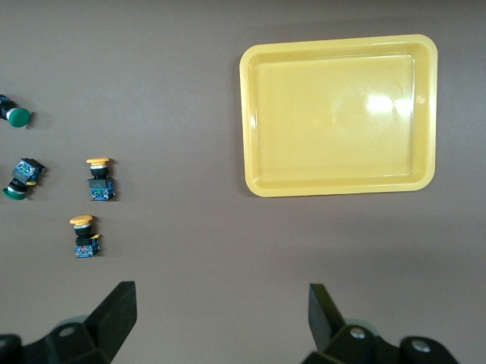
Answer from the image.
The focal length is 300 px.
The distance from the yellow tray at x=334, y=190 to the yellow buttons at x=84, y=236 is 485 mm.
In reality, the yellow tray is 335 mm wide.
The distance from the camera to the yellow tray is 526 mm.
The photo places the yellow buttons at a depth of 571 mm.
